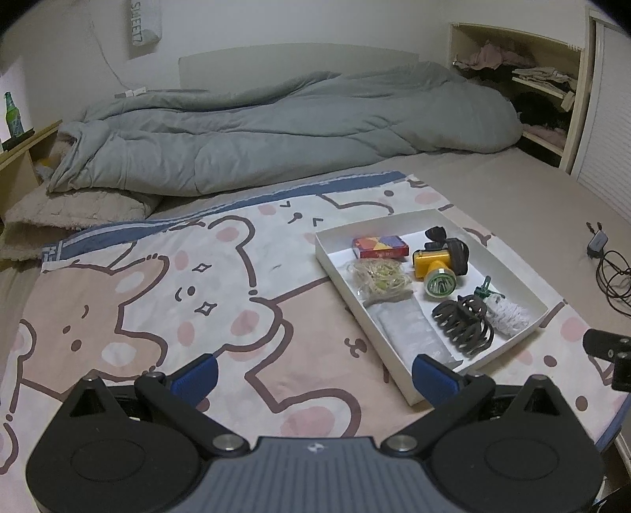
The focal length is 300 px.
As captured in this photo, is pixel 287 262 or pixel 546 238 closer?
pixel 287 262

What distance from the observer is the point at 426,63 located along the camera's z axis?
101.9cm

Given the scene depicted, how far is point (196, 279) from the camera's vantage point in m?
0.493

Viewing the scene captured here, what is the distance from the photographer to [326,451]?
0.193 feet

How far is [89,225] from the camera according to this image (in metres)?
0.532

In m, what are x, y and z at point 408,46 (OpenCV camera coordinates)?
(0.483, -1.264, 1.086)

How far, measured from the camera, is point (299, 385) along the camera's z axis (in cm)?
34.4

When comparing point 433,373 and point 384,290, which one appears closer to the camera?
point 433,373

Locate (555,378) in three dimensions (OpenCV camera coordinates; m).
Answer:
(0.348, 0.128, 0.308)

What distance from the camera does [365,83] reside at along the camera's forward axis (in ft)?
3.171

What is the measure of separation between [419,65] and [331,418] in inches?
56.92

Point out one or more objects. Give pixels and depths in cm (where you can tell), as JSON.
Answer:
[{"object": "green bottle", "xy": [12, 114]}, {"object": "red card box", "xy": [381, 246], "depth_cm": 49.9}, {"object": "yellow headlamp", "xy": [439, 266], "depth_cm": 42.9}, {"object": "white tray", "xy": [538, 302], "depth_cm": 37.1}, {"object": "grey duvet", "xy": [276, 130], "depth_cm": 76.0}, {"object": "green clip", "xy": [483, 290]}]

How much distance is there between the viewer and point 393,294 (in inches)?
16.93

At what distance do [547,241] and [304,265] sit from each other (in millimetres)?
619

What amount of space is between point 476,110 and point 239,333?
4.107ft

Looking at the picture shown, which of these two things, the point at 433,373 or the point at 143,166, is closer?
the point at 433,373

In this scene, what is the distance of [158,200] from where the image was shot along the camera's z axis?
28.36 inches

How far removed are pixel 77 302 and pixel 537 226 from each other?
1.098 meters
